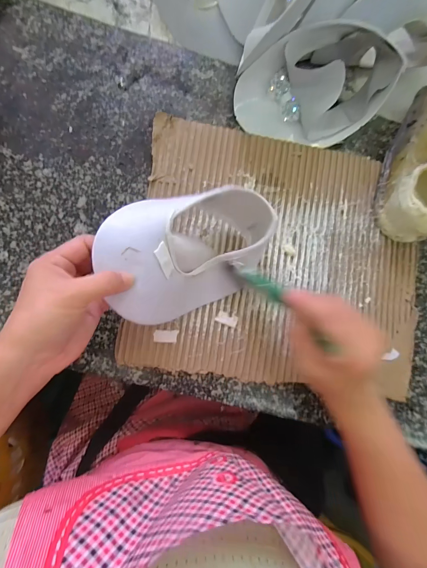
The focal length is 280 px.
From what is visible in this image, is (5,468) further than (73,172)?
Yes

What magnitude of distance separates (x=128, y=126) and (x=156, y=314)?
0.722ft

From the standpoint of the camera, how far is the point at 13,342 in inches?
7.29

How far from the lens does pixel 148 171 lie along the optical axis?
0.32 meters

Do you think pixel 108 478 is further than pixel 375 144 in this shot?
No

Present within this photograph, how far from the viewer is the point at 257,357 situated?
30.7 cm

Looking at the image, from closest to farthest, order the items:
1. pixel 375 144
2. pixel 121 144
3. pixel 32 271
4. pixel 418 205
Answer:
pixel 32 271 < pixel 418 205 < pixel 121 144 < pixel 375 144

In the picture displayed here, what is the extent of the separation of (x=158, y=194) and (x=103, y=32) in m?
0.20

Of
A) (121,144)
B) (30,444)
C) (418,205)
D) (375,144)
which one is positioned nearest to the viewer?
(418,205)

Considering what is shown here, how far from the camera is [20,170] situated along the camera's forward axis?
30.1cm

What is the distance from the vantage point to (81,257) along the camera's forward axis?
0.754 feet

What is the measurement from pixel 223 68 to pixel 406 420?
1.530ft

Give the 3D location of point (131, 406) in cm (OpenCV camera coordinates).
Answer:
(-11.2, 16.7, 38.4)

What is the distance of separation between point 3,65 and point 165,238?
286mm

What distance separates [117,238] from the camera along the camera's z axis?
0.23 meters

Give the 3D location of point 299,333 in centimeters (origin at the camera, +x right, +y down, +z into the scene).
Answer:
(6.9, 3.9, 22.5)

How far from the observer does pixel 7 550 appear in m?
0.17

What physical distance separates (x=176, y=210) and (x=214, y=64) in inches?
8.77

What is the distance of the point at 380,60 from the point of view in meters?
0.32

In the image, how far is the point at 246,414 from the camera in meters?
0.40

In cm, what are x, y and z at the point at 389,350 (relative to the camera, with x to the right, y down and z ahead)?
(20.1, 7.6, 32.3)

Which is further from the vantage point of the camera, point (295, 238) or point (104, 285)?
point (295, 238)

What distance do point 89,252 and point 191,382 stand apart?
6.58 inches
